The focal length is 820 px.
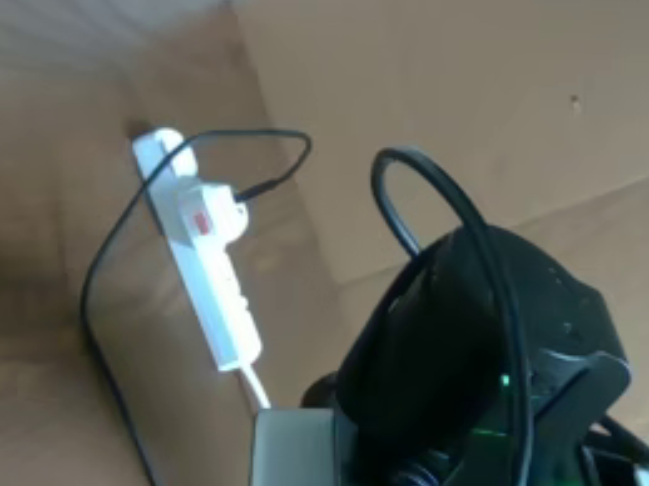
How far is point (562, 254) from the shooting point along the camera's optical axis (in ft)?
3.24

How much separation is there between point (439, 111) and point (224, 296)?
452 mm

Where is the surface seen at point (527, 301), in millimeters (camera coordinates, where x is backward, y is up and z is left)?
(-244, -18, -60)

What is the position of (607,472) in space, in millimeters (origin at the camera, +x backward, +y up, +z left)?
(-318, -90, -111)

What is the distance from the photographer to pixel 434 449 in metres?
0.25

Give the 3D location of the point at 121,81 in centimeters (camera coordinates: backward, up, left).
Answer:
(-70.0, 13.8, 17.4)

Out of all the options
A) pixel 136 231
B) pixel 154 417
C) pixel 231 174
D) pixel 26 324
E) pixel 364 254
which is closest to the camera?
pixel 26 324

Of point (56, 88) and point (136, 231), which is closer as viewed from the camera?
point (56, 88)

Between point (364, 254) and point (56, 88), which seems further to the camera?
point (364, 254)

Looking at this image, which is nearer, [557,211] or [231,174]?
[231,174]

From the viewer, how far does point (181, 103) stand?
807mm

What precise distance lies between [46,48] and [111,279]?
0.18 m

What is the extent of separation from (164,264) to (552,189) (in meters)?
0.53

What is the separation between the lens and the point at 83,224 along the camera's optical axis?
0.56 meters

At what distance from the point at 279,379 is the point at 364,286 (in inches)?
11.90

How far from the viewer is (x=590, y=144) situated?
0.96 m

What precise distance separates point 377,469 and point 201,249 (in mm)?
418

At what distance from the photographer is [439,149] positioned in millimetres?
1014

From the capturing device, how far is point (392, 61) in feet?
3.35

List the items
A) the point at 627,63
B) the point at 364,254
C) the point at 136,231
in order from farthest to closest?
the point at 364,254, the point at 627,63, the point at 136,231

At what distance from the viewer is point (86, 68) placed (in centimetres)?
64.3

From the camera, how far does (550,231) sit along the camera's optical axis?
987 millimetres

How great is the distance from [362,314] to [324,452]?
97.6 cm
